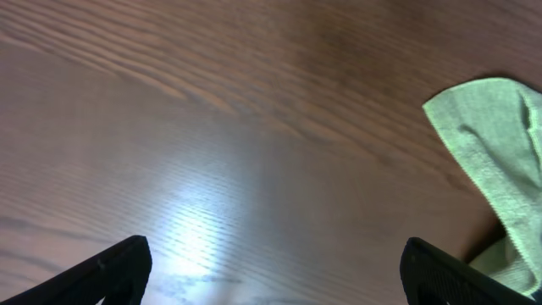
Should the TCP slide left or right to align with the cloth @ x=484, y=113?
right
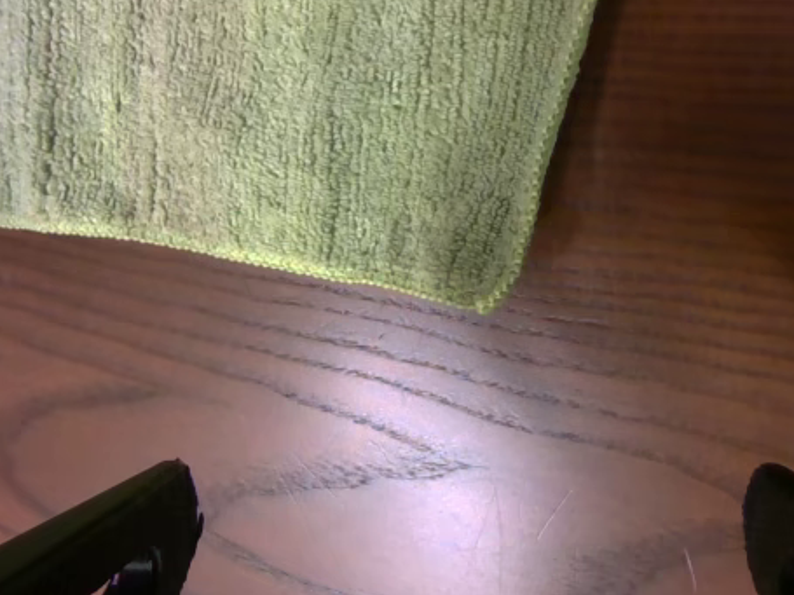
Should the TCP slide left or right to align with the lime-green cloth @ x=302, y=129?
left
